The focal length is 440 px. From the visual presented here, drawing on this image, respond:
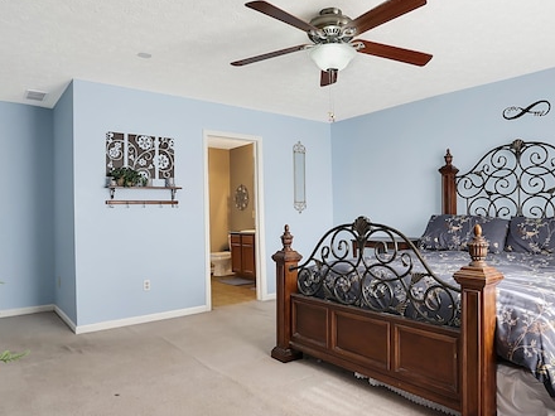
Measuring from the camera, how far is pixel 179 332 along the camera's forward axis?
431cm

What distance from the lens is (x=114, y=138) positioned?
4.63m

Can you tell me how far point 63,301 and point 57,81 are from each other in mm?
2339

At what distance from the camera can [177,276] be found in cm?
502

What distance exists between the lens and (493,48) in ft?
11.7

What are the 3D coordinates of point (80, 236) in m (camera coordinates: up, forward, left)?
(-0.28, 4.45, 1.92)

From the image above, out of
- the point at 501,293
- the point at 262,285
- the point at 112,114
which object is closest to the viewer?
the point at 501,293

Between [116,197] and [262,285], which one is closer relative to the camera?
[116,197]

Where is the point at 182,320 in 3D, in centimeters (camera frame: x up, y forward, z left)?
(-120, 477, 100)

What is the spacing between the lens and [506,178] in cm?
444

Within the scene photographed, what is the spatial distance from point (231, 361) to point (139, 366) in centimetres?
68

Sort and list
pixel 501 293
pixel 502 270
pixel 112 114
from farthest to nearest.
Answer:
pixel 112 114 → pixel 502 270 → pixel 501 293

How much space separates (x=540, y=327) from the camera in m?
1.96

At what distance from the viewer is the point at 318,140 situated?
642cm

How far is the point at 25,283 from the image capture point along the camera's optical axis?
17.6ft

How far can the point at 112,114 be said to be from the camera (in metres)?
4.61

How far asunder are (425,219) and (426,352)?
303cm

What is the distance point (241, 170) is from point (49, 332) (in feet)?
15.3

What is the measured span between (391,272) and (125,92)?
3.38 meters

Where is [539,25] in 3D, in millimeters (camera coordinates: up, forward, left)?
(1331, 3142, -1912)

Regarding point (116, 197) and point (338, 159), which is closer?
point (116, 197)

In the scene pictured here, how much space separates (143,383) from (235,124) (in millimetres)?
3335

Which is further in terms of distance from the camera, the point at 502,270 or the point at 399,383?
the point at 502,270
